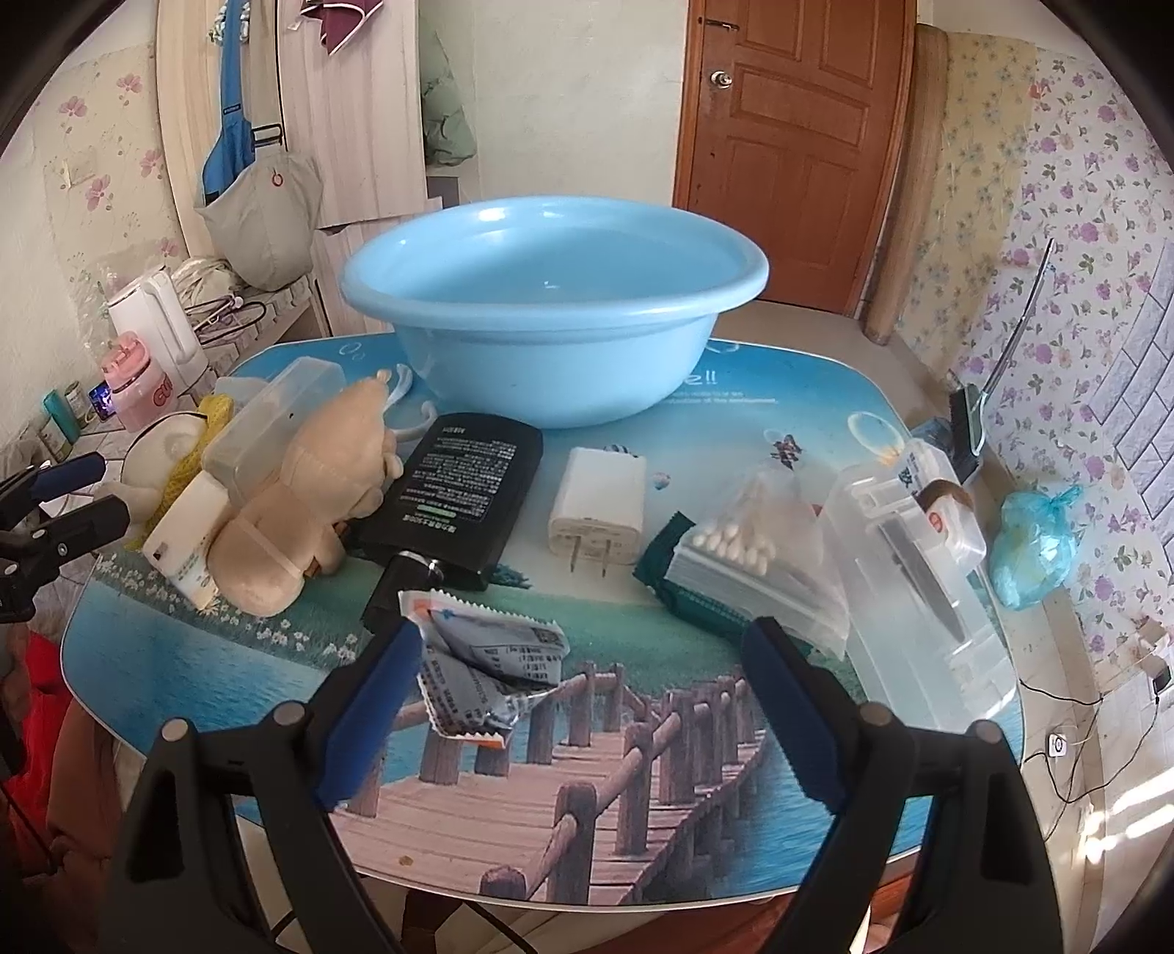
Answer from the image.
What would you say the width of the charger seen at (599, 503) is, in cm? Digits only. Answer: 3.6
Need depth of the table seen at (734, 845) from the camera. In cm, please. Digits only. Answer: 11.3
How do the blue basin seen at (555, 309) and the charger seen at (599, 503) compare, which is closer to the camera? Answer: blue basin
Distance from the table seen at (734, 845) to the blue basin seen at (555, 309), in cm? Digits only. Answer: 20.1
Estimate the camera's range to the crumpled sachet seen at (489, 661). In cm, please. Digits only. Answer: 13.6
